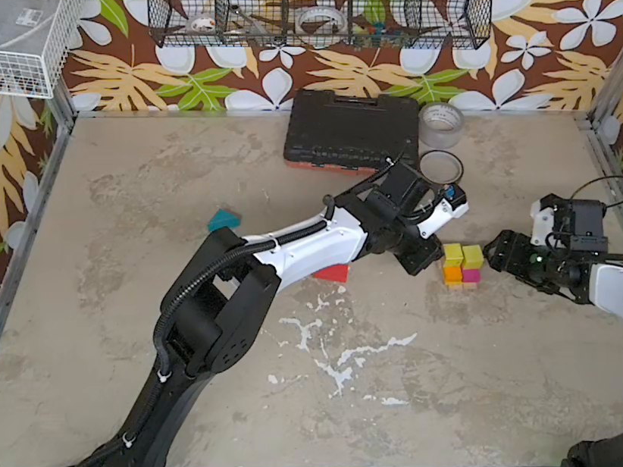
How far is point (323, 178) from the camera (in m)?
1.109
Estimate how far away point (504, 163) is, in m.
1.149
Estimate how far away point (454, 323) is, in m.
0.930
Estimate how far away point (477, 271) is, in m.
0.941
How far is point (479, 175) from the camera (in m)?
1.126
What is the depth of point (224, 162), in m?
1.151
